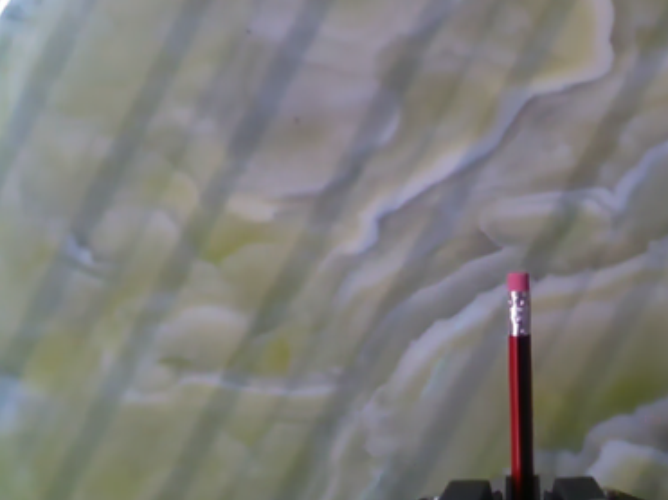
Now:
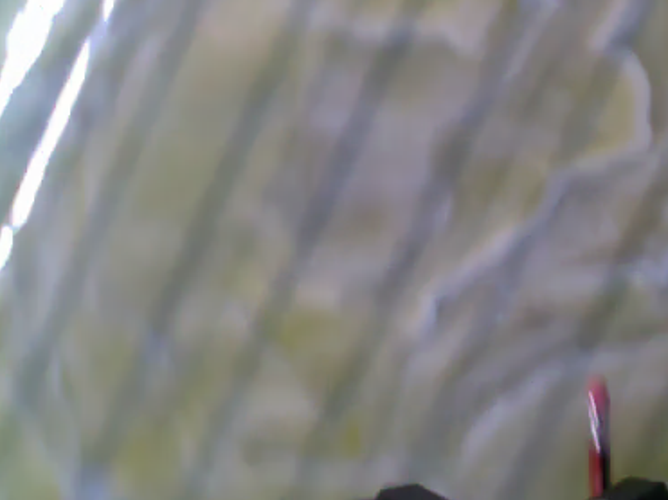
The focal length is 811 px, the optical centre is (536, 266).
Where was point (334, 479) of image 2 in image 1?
[260, 395]
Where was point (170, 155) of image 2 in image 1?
[102, 49]
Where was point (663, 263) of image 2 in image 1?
[617, 190]
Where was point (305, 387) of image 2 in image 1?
[235, 303]
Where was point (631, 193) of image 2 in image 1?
[588, 115]
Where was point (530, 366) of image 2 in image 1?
[474, 291]
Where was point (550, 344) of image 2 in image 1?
[495, 270]
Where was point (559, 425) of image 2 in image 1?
[501, 354]
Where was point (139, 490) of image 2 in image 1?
[55, 403]
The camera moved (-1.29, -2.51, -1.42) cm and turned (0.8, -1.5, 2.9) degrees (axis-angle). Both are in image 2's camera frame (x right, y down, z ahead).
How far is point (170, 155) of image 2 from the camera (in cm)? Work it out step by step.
Match in image 1: (102, 49)
Lens distortion: small
Without the rotation = (102, 49) rotated by (-0.8, 1.5, -2.9) degrees = (120, 85)
Shift in y = 85 − 155 = -70 px
Pixels from centre = 85 − 266 = -181 px
Depth = (focal length × move down − pixels from centre × move ahead) / shift = (811 × (-2.51) − (-181) × (-1.42)) / (-70) = (-2035.61 − 257.02) / (-70) = -2292.63 / (-70) = 32.8 cm
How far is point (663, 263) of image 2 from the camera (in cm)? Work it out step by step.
Match in image 1: (617, 190)
Lens distortion: small
Without the rotation = (617, 190) rotated by (-0.8, 1.5, -2.9) degrees = (635, 197)
Shift in y = 197 − 263 = -66 px
Pixels from centre = 197 − 266 = -69 px
Depth = (focal length × move down − pixels from centre × move ahead) / shift = (811 × (-2.51) − (-69) × (-1.42)) / (-66) = (-2035.61 − 97.98) / (-66) = -2133.59 / (-66) = 32.3 cm
